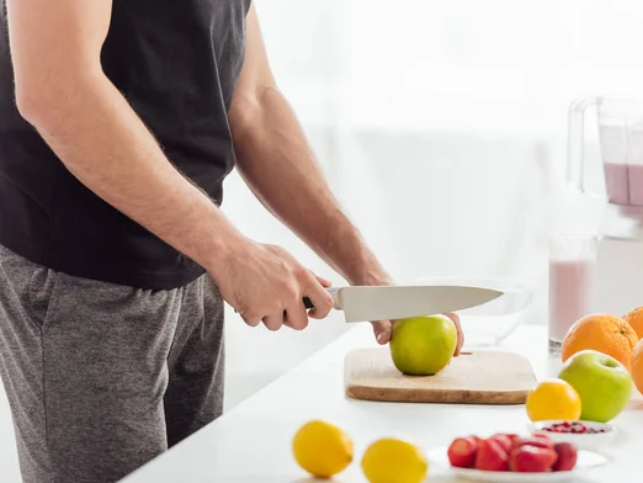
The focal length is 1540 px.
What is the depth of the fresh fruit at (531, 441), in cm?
143.7
